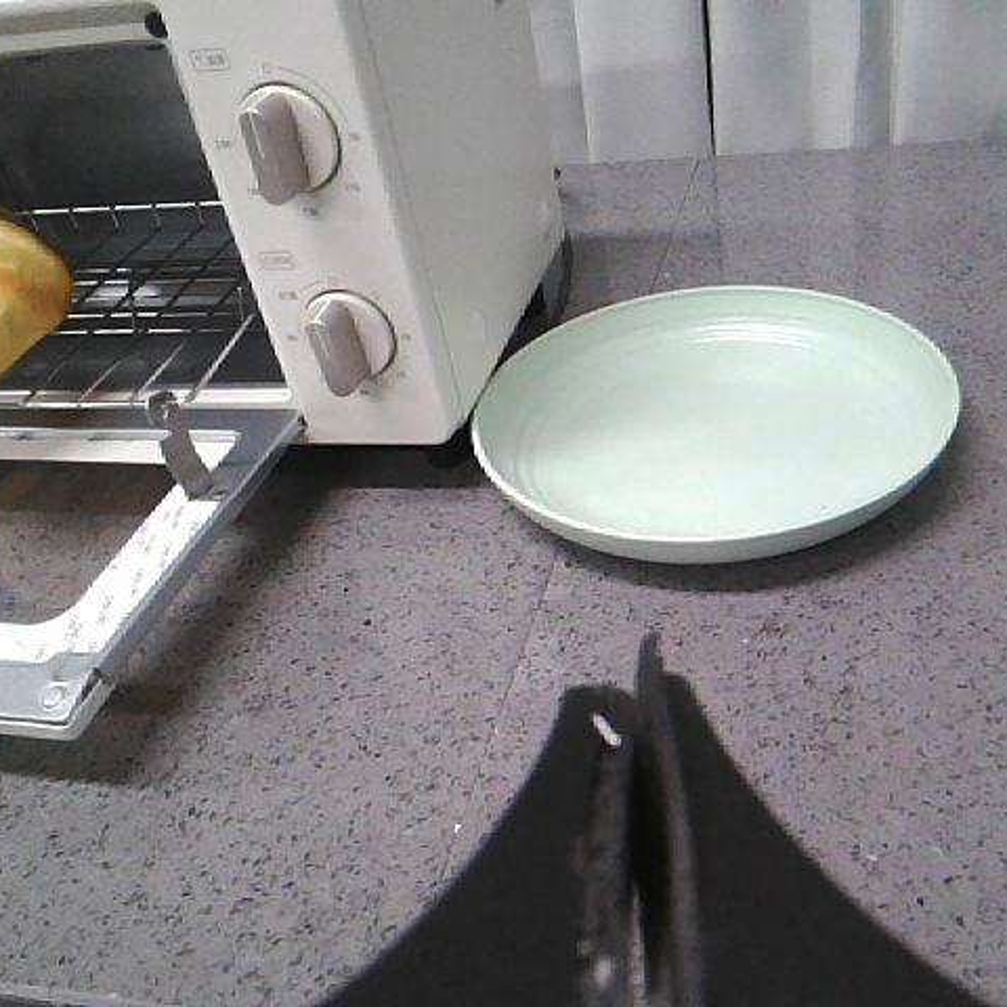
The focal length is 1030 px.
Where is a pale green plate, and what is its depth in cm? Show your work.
Location: (869, 450)
Edge pixels: (470, 424), (957, 424)
Size in the image = 957 − 470 = 487 px
Actual size ≈ 18.8 cm
Distance from the camera = focal length × actual size ÷ size in the image = 1030 × 18.8 ÷ 487 = 39.8 cm
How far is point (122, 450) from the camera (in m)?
0.422
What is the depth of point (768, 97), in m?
0.712
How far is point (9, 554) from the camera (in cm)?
43.3
